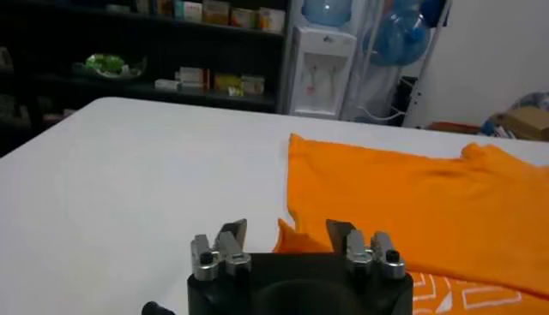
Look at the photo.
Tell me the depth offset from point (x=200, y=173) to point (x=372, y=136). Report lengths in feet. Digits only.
0.6
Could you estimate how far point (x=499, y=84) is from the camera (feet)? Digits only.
6.5
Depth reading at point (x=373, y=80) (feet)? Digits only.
6.3
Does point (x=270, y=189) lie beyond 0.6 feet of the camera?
yes
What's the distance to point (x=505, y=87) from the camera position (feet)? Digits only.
6.5
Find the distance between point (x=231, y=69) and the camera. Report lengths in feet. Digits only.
5.9
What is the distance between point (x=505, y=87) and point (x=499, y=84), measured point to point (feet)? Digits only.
0.2
